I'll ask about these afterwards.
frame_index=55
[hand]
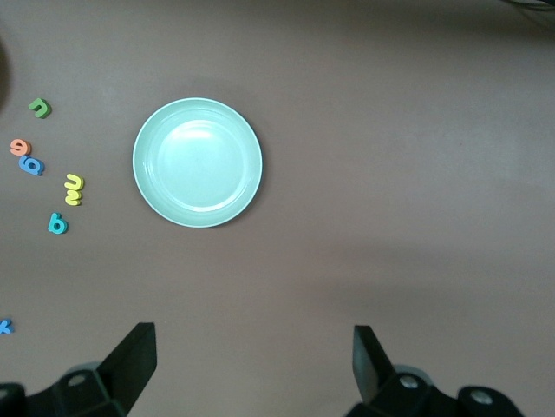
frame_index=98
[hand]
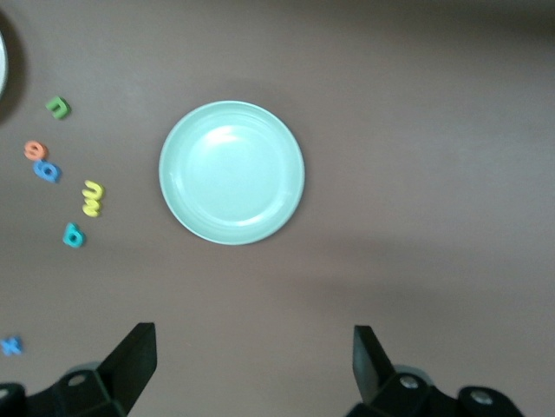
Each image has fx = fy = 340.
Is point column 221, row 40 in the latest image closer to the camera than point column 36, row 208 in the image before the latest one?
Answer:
Yes
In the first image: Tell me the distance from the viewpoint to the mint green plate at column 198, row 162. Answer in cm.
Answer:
53.6
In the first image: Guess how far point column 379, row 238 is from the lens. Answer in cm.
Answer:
56.9
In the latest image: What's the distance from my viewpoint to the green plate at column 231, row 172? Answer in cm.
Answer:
48.5
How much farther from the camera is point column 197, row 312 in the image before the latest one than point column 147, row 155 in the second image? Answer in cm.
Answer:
9.2
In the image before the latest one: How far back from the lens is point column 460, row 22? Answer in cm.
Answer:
52.5
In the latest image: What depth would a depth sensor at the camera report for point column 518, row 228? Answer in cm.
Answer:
51.3
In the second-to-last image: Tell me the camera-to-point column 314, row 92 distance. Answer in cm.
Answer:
53.2
